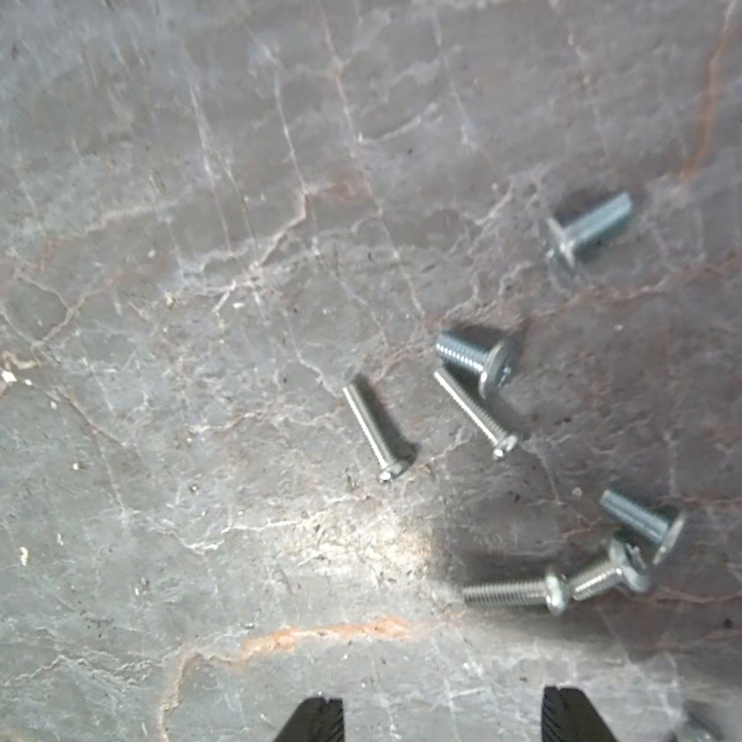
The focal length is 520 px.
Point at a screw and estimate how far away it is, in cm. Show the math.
Pixel: (497, 432)
Edges: (433, 374), (509, 450)
Apparent size = sqrt((509 - 433)**2 + (450 - 374)**2) = 107 px
Actual size ~ 2.2 cm
Depth = focal length * actual size / apparent size = 520 * 2.2 / 107 = 10.7 cm
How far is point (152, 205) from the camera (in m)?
0.127
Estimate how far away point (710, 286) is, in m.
0.096
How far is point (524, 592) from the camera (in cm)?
11.9
